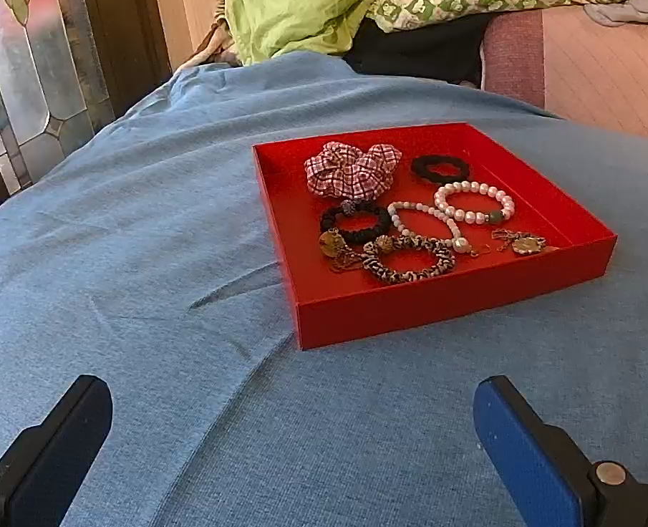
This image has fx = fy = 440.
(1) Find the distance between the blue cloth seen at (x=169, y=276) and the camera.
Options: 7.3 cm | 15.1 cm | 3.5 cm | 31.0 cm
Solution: 31.0 cm
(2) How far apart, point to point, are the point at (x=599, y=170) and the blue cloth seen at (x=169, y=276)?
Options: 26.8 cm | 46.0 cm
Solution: 46.0 cm
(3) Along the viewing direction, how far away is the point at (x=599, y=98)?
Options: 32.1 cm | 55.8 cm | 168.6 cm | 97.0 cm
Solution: 55.8 cm
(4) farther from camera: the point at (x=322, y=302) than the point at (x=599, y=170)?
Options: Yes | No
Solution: No
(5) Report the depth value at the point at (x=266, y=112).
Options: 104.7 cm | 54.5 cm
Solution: 54.5 cm
